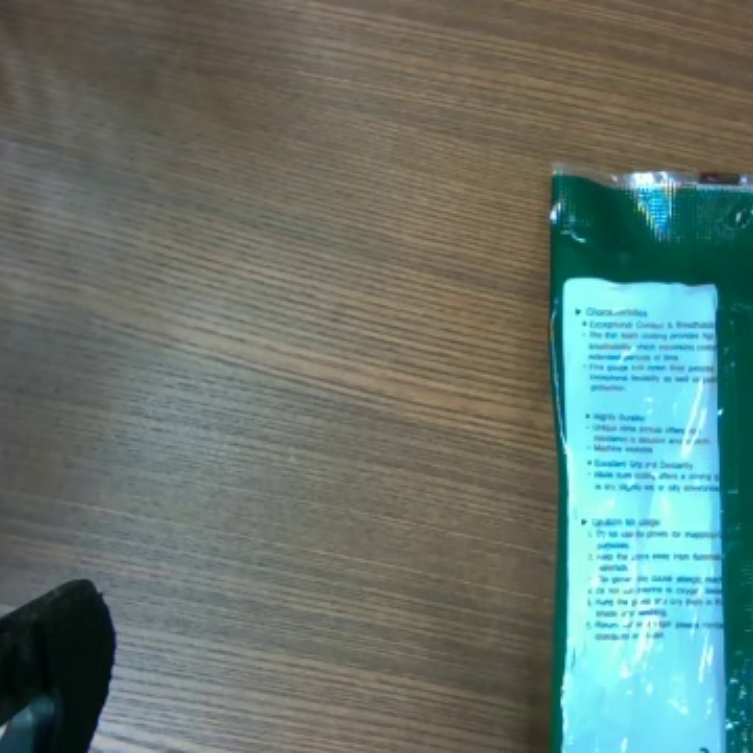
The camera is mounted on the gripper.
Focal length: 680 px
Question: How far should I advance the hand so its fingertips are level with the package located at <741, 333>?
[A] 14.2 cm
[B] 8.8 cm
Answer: [A] 14.2 cm

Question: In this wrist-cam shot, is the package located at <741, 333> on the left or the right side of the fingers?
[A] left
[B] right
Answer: [B] right

